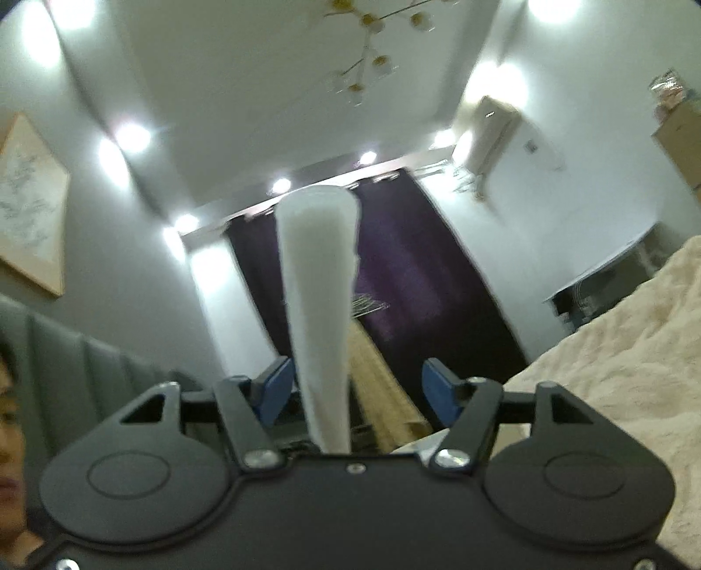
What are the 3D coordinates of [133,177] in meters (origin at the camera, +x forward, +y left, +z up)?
(1.967, 1.746, 0.878)

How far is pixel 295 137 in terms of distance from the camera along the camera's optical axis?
7.522ft

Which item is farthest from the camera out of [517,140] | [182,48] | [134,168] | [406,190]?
[406,190]

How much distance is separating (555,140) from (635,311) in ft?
6.22

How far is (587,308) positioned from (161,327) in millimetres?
2754

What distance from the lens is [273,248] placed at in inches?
115.33

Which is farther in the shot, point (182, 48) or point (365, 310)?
point (365, 310)

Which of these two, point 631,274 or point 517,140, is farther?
point 517,140

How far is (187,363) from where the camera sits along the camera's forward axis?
78.96 inches

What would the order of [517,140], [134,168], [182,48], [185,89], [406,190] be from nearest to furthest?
[182,48] < [185,89] < [134,168] < [517,140] < [406,190]

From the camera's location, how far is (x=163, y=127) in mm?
1698

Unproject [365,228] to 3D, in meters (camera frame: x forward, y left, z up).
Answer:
(2.878, -0.048, 0.559)

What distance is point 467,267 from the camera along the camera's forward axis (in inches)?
108.39

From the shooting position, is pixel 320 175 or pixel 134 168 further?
pixel 320 175

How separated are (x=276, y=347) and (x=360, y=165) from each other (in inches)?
70.15

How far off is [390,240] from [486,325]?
1097mm

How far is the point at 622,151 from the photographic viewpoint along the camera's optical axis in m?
1.48

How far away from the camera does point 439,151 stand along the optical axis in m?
3.07

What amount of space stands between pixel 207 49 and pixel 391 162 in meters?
2.03

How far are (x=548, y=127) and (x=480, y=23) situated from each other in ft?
3.21

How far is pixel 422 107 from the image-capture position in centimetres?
243.2

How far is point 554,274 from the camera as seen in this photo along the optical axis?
2618 mm

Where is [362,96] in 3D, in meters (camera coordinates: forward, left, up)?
(1.680, -0.019, 1.149)
